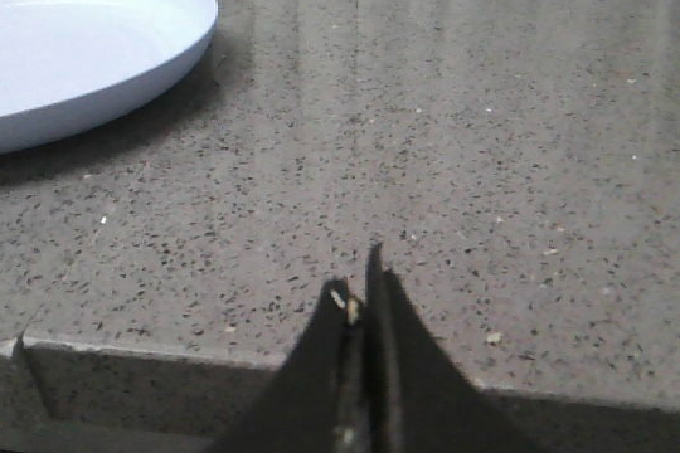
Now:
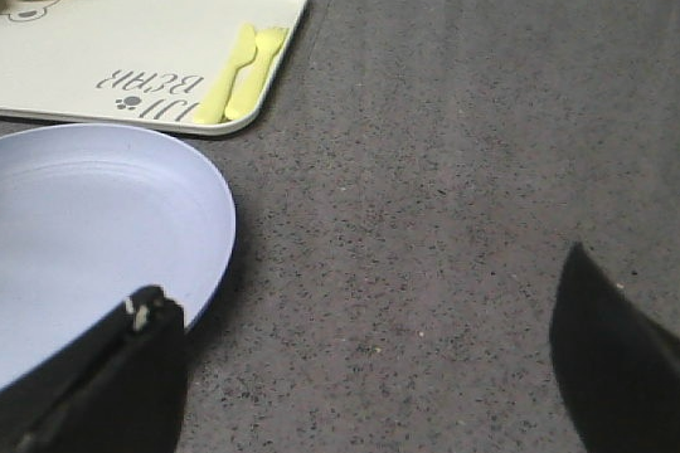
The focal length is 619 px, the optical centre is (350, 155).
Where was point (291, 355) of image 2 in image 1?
[276, 124]
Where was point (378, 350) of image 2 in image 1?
[371, 121]
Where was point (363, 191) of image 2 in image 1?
[355, 28]
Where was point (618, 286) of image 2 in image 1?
[629, 82]
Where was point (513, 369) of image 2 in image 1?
[519, 133]
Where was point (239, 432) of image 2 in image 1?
[217, 172]
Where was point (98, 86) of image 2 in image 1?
out of view
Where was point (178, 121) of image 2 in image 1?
out of view
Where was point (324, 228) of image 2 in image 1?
[314, 49]
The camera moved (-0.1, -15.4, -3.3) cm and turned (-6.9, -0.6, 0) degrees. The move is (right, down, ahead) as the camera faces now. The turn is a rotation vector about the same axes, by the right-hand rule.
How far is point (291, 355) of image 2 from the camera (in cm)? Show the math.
In image 1: (276, 124)
Lens distortion: small
Corrected for the turn = (276, 124) rotated by (6.9, 0.6, 0) degrees = (282, 49)
Shift in y = 49 - 355 = -306 px
Pixels from centre = 49 - 155 = -106 px
Depth = (focal length * move down - pixels from centre * move ahead) / shift = (619 * (-15.4) - (-106) * (-3.3)) / (-306) = (-9532.6 - 349.8) / (-306) = -9882.4 / (-306) = 32.3 cm
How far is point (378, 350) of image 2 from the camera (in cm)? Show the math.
In image 1: (371, 121)
Lens distortion: small
Corrected for the turn = (371, 121) rotated by (6.9, 0.6, 0) degrees = (378, 45)
Shift in y = 45 - 350 = -305 px
Pixels from centre = 45 - 155 = -110 px
Depth = (focal length * move down - pixels from centre * move ahead) / shift = (619 * (-15.4) - (-110) * (-3.3)) / (-305) = (-9532.6 - 363) / (-305) = -9895.6 / (-305) = 32.4 cm
